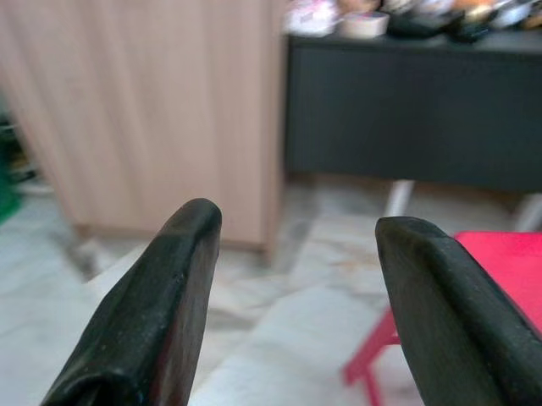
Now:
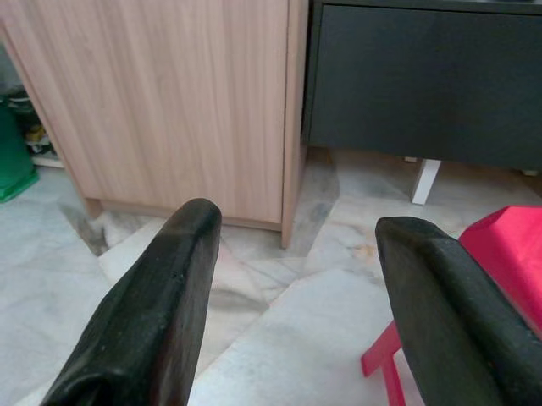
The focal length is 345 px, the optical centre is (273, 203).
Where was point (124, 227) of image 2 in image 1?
[113, 251]
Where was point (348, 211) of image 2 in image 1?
[328, 229]
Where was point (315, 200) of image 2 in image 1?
[296, 220]
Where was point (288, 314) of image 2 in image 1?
[274, 330]
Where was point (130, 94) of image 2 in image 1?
[121, 127]
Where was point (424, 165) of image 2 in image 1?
[398, 184]
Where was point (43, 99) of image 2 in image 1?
[35, 132]
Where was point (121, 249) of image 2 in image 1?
[111, 273]
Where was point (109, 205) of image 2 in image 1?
[97, 231]
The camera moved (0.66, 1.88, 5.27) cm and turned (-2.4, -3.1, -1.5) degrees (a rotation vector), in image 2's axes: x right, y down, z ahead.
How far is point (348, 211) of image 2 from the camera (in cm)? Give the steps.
In image 1: (328, 229)
Lens distortion: small
With the camera's turn undone = (328, 229) rotated by (2.4, 3.1, 1.5) degrees = (347, 216)
Shift in y = 216 − 211 = 5 px, too small to triangulate
Depth by eye ≈ 101.8 cm
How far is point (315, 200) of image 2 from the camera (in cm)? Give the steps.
In image 1: (296, 220)
Lens distortion: small
With the camera's turn undone = (296, 220) rotated by (2.4, 3.1, 1.5) degrees = (315, 206)
Shift in y = 206 − 200 = 6 px, too small to triangulate
Depth by eye ≈ 105.4 cm
